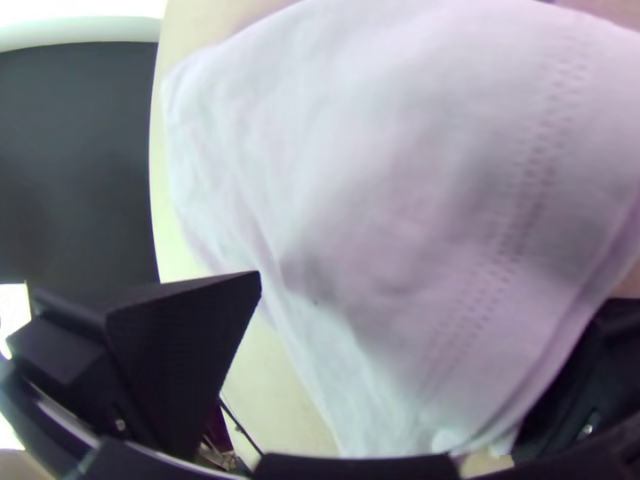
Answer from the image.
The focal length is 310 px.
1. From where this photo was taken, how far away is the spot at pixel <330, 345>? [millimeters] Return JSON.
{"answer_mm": 167}
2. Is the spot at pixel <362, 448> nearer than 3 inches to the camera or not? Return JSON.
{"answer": false}
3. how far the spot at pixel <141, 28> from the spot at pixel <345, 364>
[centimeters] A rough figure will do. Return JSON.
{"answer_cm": 135}
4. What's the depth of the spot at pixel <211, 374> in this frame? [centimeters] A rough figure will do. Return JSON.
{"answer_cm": 8}
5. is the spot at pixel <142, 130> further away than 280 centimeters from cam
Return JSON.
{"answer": false}
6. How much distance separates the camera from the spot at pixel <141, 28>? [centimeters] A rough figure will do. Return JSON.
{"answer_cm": 85}
